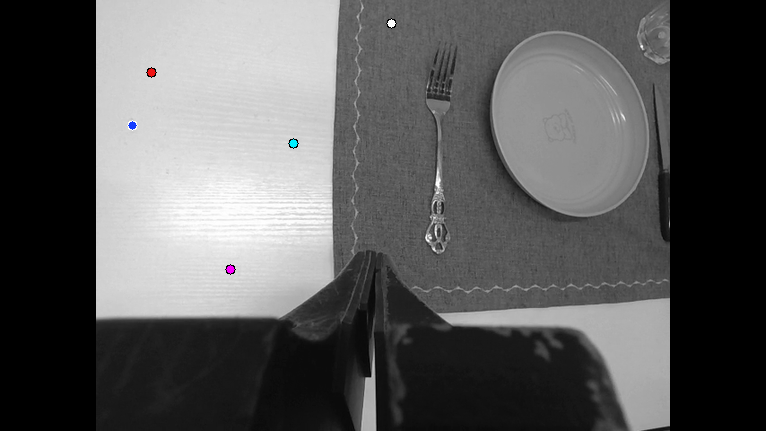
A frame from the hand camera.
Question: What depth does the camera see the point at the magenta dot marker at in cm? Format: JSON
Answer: {"value_cm": 28.4}

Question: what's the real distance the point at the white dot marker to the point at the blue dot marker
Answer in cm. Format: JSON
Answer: {"value_cm": 25.1}

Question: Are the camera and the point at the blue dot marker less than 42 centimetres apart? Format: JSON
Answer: {"value": true}

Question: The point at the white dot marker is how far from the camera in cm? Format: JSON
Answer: {"value_cm": 34.8}

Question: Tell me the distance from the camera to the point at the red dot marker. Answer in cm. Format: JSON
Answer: {"value_cm": 28.5}

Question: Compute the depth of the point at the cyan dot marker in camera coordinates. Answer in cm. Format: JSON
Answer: {"value_cm": 31.0}

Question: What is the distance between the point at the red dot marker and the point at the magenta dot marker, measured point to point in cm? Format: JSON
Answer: {"value_cm": 17.4}

